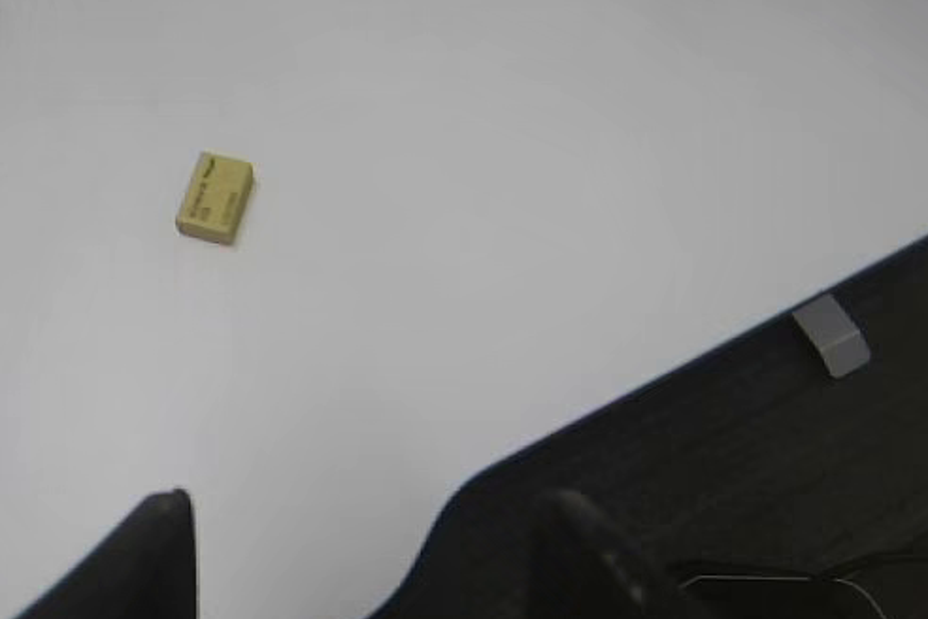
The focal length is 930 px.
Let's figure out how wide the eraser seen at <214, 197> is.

2.3cm

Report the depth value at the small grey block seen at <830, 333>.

103.6cm

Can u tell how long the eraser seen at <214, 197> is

3.5cm

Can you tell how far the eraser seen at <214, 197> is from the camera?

35.2cm

